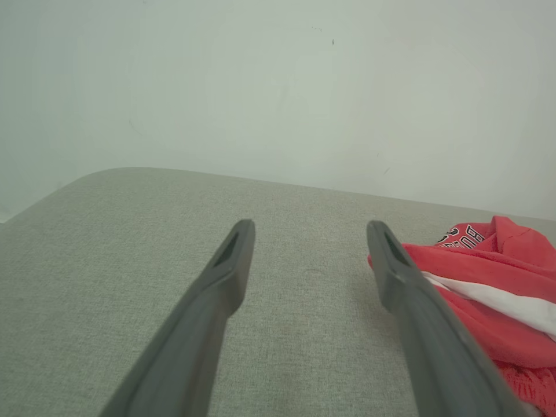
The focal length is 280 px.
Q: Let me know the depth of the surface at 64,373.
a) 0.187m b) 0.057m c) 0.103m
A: a)
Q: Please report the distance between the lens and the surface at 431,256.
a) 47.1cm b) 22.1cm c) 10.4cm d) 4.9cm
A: b)
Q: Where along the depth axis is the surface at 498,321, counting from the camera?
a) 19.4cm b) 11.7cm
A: a)
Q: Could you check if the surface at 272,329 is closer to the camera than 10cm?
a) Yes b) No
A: b)
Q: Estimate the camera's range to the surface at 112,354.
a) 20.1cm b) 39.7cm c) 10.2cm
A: a)
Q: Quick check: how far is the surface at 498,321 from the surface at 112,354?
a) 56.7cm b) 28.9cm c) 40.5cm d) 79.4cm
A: b)
